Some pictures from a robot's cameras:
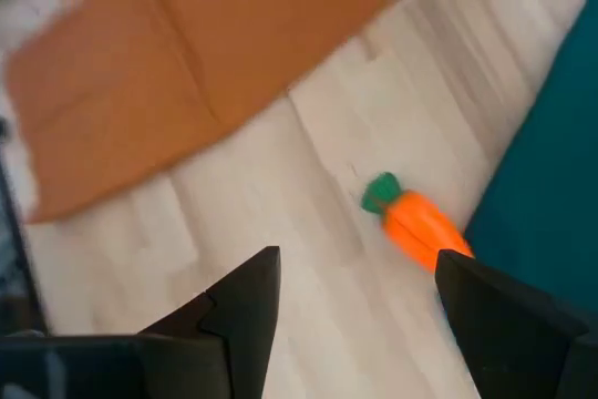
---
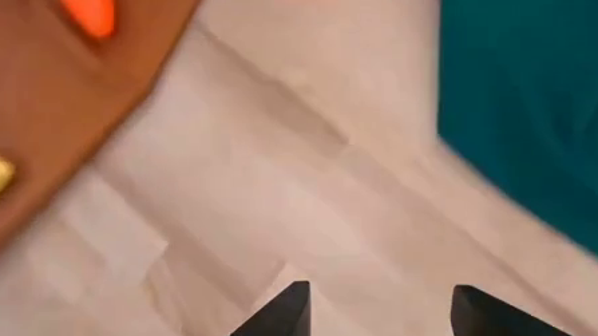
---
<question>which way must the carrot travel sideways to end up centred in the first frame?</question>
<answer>Left</answer>
